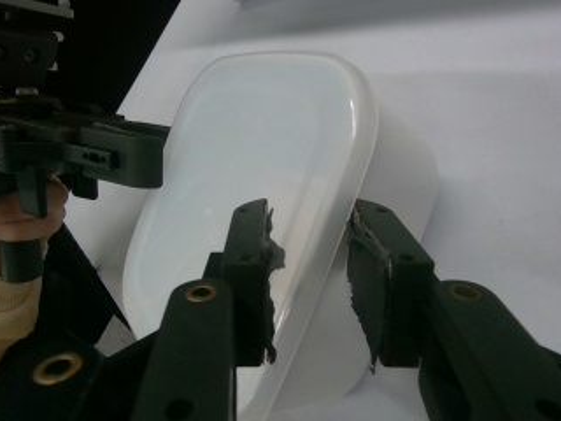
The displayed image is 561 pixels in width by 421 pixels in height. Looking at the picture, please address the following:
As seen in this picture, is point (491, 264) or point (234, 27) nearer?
point (491, 264)

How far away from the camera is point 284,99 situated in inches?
4.62

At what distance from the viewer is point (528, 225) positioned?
137 mm

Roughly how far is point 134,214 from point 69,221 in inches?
6.21

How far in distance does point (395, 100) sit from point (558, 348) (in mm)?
131

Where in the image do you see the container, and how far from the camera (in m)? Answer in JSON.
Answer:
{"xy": [258, 132], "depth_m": 0.127}

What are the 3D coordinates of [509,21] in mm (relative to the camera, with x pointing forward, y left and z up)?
(172, -104, 86)

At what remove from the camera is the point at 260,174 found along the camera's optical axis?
11.9cm

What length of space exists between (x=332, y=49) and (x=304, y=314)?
0.206 meters

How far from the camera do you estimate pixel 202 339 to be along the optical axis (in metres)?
0.053

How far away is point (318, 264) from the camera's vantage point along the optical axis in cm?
9.3

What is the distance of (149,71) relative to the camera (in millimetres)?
474

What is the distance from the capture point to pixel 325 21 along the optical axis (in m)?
0.265

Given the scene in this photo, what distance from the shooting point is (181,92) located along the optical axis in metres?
0.382

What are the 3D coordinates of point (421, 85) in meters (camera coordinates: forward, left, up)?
(0.191, -0.071, 0.063)

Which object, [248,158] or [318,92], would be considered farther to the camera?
[248,158]

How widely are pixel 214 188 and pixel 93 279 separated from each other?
0.896 feet
